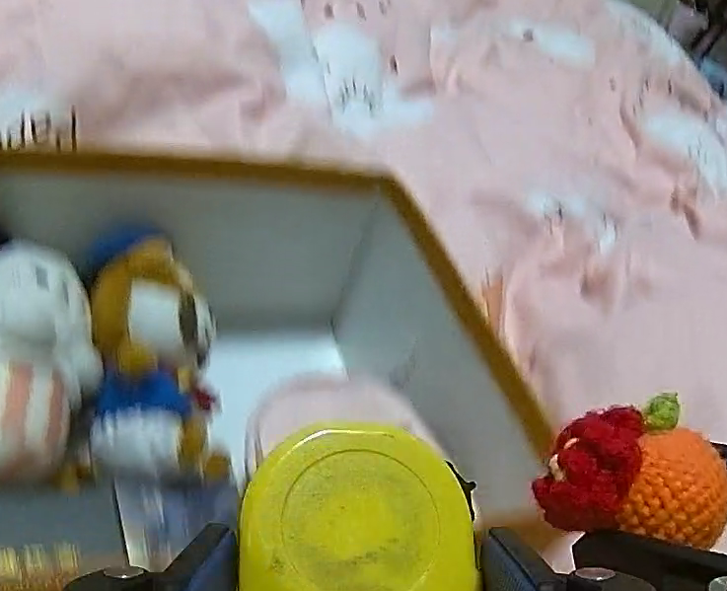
Are the camera and the brown-and-blue plush toy at pixel <150, 371> separated by more than 0.23 meters? Answer: yes
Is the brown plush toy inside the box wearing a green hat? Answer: No, the brown plush toy's hat is blue.
Which is further into the scene, the pink patterned bed cover at pixel <165, 3> or the white striped plush toy at pixel <14, 359>? Use a full sentence. Answer: Of the pink patterned bed cover at pixel <165, 3> and the white striped plush toy at pixel <14, 359>, the one farther from the camera is the pink patterned bed cover.
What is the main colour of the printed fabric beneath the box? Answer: Light pink.
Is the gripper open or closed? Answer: Partly open, around a rounded object.
If I'm looking through this camera, how far away is the yellow round tape measure at pixel <359, 533>? Use a full sentence. Answer: Looking through the camera, the yellow round tape measure at pixel <359, 533> is about 0.138 meters away.
How far back from the lens is the open orange-walled cardboard box at pixel <462, 301>? Use a full sentence. Answer: Seen from the camera, the open orange-walled cardboard box at pixel <462, 301> lies at a depth of 0.332 meters.
